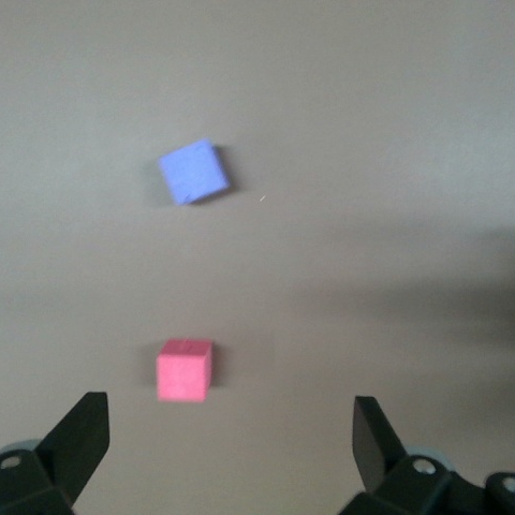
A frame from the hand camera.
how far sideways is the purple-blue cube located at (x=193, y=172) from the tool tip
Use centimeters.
6.4 left

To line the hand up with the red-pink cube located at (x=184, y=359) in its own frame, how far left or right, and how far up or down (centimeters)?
8.2 left / 9.0 down

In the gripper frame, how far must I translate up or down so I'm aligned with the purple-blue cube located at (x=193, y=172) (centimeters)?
13.7 up

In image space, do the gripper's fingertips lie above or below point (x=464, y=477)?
above

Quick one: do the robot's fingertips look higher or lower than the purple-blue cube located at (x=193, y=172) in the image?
lower

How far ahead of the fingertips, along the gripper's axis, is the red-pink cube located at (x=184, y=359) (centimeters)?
34.5

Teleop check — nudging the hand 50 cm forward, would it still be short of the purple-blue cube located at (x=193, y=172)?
no

